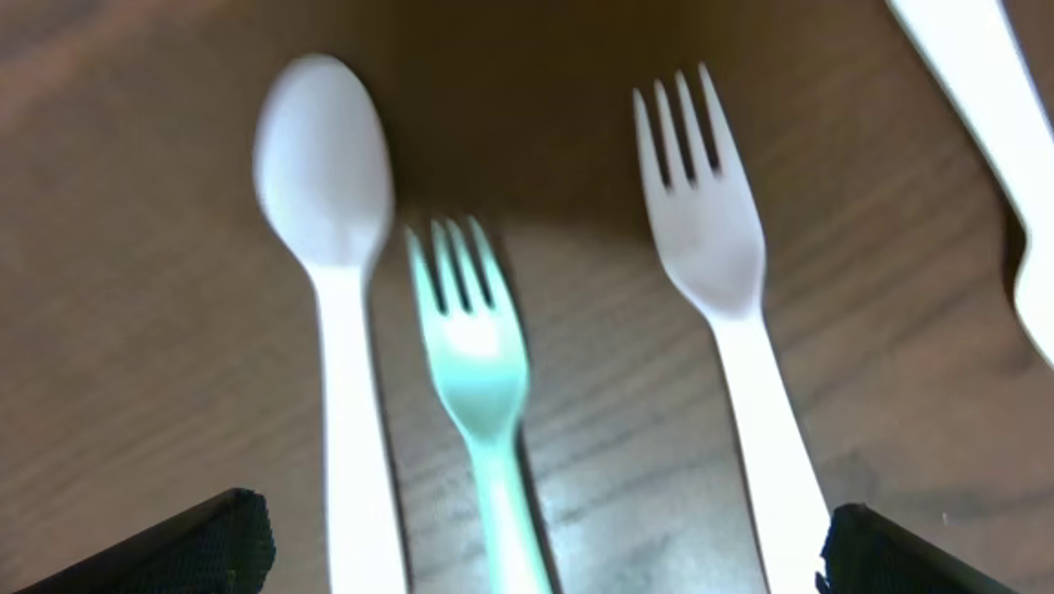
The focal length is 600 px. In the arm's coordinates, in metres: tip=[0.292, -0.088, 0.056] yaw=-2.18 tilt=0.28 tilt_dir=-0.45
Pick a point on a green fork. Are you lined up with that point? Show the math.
Green fork: at (477, 355)
Where the gripper would land: (554, 416)
Gap right in the picture ≈ -0.021 m
Gap up in the picture ≈ 0.017 m
Picture right, in the arm's axes = (cos(yaw), sin(yaw)) = (cos(-2.18), sin(-2.18)) = (-0.572, -0.820)
Picture up, in the arm's axes = (-sin(yaw), cos(yaw)) = (0.820, -0.572)
Move = gap right * picture right + gap up * picture up = -0.021 * (-0.572, -0.820) + 0.017 * (0.820, -0.572) = (0.026, 0.007) m
New position = tip + move = (0.292, -0.088) + (0.026, 0.007) = (0.318, -0.081) m
Distance to move = sqrt(0.026^2 + 0.007^2) = 0.027 m
Lined up (within 0.02 m)? 0.027 >= 0.02, so no
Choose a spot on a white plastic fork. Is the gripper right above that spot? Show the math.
White plastic fork: at (704, 216)
Where the gripper would land: (554, 416)
Gap right in the picture ≈ 0.037 m
Gap up in the picture ≈ 0.054 m
Picture right, in the arm's axes = (cos(yaw), sin(yaw)) = (cos(-2.18), sin(-2.18)) = (-0.572, -0.820)
Picture up, in the arm's axes = (-sin(yaw), cos(yaw)) = (0.820, -0.572)
Move = gap right * picture right + gap up * picture up = 0.037 * (-0.572, -0.820) + 0.054 * (0.820, -0.572) = (0.023, -0.061) m
New position = tip + move = (0.292, -0.088) + (0.023, -0.061) = (0.315, -0.149) m
Distance to move = sqrt(0.023^2 + (-0.061)^2) = 0.065 m
Lined up (within 0.02 m)? 0.065 >= 0.02, so no
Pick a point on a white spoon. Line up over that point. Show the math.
White spoon: at (322, 158)
Where the gripper would land: (554, 416)
Gap right in the picture ≈ -0.060 m
Gap up in the picture ≈ 0.068 m
Picture right, in the arm's axes = (cos(yaw), sin(yaw)) = (cos(-2.18), sin(-2.18)) = (-0.572, -0.820)
Picture up, in the arm's axes = (-sin(yaw), cos(yaw)) = (0.820, -0.572)
Move = gap right * picture right + gap up * picture up = -0.060 * (-0.572, -0.820) + 0.068 * (0.820, -0.572) = (0.090, 0.010) m
New position = tip + move = (0.292, -0.088) + (0.090, 0.010) = (0.382, -0.078) m
Distance to move = sqrt(0.090^2 + 0.010^2) = 0.091 m
Lined up before the move (within 0.02 m)? 0.091 >= 0.02, so no
